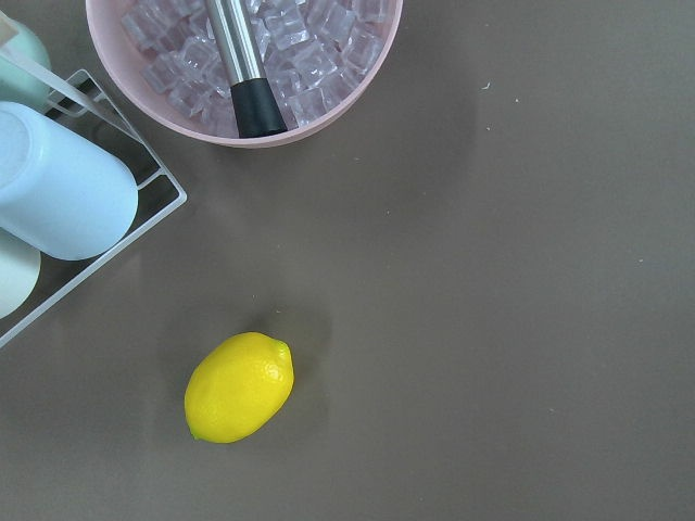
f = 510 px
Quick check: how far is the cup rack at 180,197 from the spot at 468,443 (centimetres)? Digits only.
29.5

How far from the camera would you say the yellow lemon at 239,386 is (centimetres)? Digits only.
34.2

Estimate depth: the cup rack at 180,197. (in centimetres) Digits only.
39.2

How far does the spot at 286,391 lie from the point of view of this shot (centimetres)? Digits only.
36.1

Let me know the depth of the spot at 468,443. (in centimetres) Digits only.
39.4

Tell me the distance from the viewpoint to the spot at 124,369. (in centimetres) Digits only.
39.9

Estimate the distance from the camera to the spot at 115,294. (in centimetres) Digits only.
40.2

